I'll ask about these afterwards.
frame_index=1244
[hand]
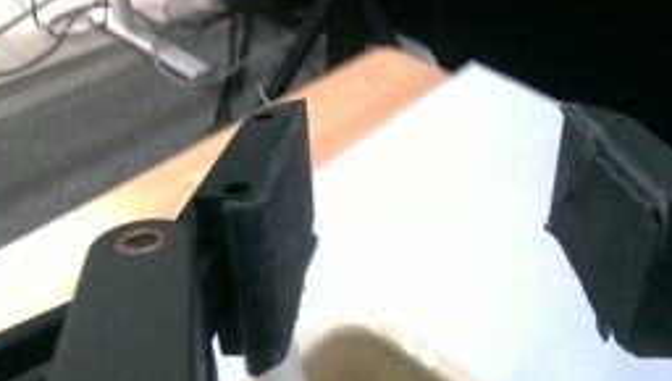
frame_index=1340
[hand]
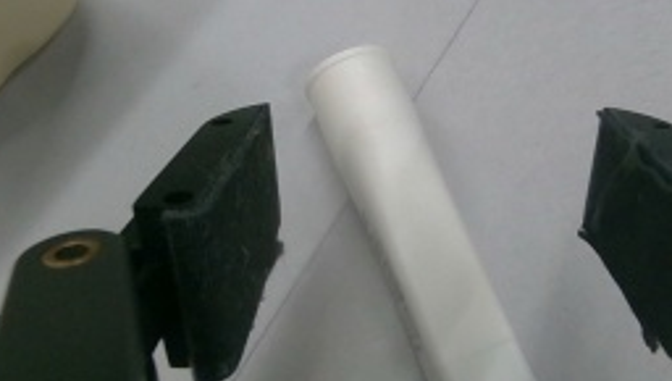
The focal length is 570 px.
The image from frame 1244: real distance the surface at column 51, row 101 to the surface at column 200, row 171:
129 cm.
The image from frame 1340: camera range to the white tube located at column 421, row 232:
13 cm.
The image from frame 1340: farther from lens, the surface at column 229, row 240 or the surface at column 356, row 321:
The surface at column 356, row 321.
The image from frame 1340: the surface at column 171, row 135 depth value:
16 cm.
